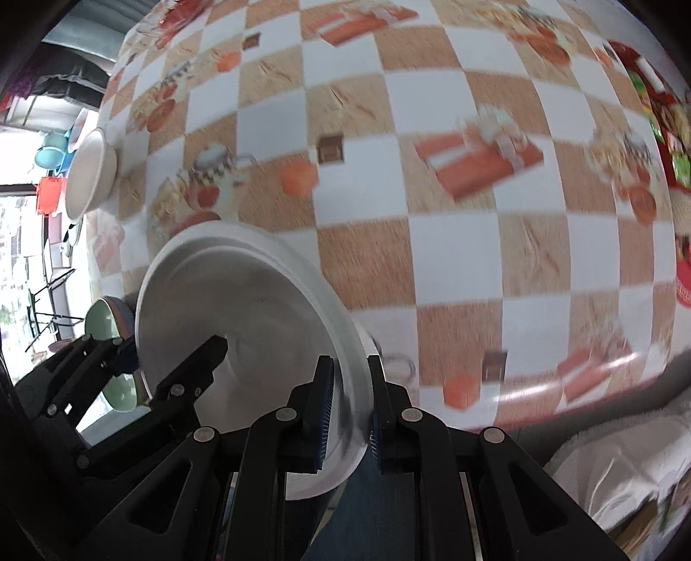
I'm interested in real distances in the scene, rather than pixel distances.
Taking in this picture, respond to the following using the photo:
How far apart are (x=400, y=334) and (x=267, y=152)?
204 millimetres

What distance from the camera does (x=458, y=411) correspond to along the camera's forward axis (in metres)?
0.220

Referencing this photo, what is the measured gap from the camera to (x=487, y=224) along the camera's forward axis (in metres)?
0.192

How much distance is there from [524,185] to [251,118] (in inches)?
10.40

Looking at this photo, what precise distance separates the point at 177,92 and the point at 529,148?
412 mm

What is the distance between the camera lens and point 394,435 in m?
0.071

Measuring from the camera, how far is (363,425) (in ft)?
0.311

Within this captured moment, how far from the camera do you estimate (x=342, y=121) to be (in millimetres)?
199

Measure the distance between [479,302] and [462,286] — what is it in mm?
21

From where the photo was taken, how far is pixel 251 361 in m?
0.161

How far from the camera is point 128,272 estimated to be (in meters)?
0.270

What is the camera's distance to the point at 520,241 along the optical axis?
188mm

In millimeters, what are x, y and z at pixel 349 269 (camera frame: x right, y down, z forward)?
(1, -18, 219)

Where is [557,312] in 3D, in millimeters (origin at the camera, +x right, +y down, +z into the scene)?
(194, 20, 189)

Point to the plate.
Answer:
[242,311]
